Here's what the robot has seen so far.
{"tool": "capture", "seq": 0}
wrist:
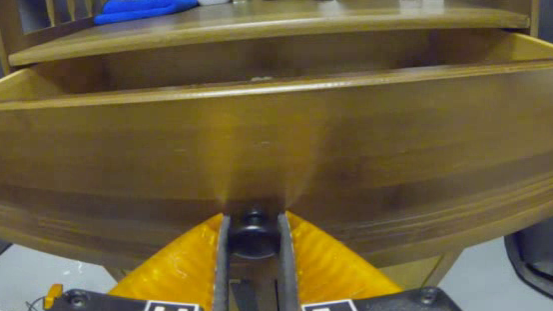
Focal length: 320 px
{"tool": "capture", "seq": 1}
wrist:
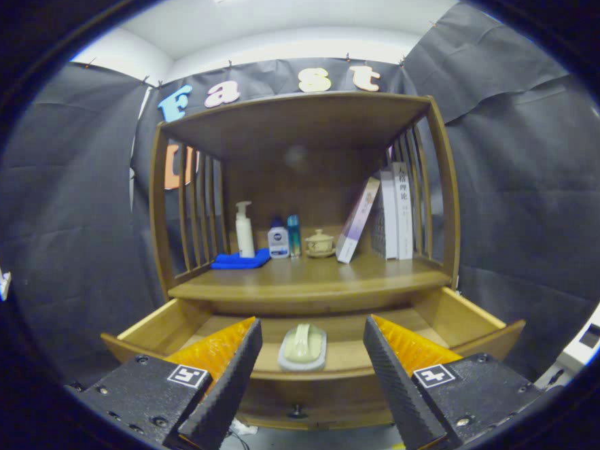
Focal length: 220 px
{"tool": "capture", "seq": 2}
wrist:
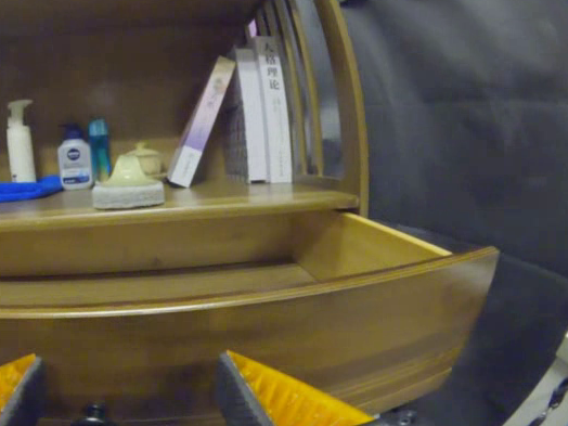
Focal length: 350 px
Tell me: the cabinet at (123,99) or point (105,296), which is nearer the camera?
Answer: It's point (105,296).
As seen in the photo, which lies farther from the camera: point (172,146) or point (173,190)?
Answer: Point (172,146) is farther.
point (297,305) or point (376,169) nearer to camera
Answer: Point (297,305) is in front.
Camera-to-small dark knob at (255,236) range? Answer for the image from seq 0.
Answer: About 5.2 inches.
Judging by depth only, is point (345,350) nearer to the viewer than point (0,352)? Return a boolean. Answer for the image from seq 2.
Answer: False
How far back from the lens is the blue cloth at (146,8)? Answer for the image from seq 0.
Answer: Roughly 15.2 inches from the viewpoint.
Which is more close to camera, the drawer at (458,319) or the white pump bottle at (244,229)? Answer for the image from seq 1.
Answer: Should be the drawer.
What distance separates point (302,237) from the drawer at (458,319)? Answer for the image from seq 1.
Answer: Roughly 19.8 inches.
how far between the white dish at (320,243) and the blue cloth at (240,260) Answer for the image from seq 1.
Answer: Around 8.5 inches, point to point.
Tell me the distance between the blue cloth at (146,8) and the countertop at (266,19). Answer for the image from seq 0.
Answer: About 9.9 inches.
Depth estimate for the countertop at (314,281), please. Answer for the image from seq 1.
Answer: It's roughly 15.3 inches from the lens.
